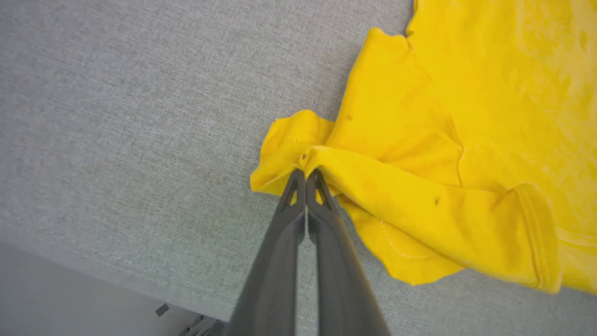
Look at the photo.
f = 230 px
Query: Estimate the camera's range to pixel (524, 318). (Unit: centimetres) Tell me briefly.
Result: Looks like 13.3 centimeters.
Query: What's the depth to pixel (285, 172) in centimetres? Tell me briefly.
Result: Roughly 10.4 centimeters from the viewpoint.
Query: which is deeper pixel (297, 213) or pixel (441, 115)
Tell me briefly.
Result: Looks like pixel (441, 115).
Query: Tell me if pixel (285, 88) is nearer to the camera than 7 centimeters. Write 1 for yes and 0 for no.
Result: 0
